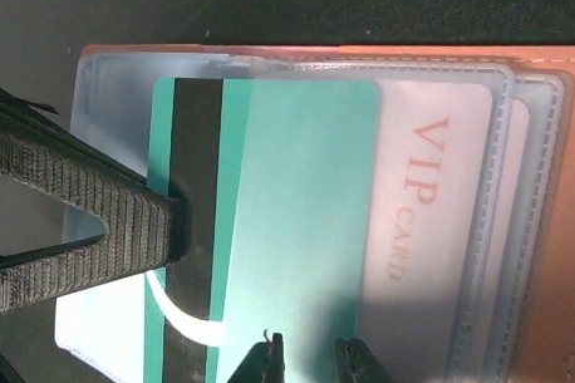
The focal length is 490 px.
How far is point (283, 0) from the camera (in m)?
0.12
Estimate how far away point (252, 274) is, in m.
0.11
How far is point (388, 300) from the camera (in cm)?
9.1
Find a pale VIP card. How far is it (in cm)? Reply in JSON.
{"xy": [433, 124], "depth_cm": 8.6}
